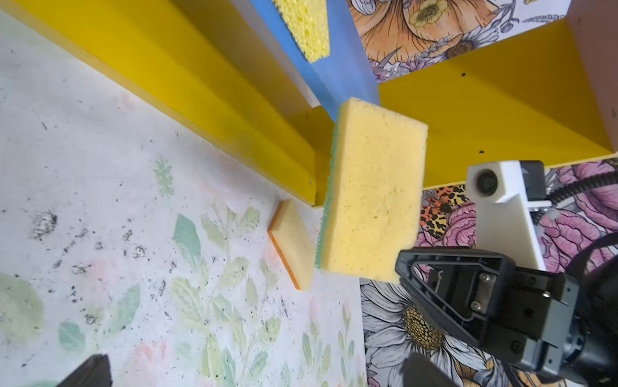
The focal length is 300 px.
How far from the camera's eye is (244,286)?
13.51 inches

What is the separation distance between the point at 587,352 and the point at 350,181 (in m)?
0.222

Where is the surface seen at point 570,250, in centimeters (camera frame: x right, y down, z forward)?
(54.9, 11.6, 75.0)

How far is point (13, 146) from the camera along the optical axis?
0.499ft

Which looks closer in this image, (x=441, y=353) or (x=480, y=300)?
(x=480, y=300)

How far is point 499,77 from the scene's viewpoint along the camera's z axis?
20.10 inches

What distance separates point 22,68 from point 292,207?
0.340 metres

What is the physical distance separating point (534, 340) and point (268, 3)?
0.847 ft

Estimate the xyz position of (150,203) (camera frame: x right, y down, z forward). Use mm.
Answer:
(-136, 8, 237)

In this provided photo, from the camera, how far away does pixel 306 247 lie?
47.3cm

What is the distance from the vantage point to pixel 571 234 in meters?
0.757

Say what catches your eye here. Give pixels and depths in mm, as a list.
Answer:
- yellow-orange sponge (292, 245): 438 mm

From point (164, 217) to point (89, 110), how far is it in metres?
0.097

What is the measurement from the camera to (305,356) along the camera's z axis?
0.457 meters

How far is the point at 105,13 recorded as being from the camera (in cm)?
21.3

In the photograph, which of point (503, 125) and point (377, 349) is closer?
point (503, 125)

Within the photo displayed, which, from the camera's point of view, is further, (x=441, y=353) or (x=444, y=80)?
(x=441, y=353)

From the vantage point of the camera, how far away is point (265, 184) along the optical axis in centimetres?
42.8
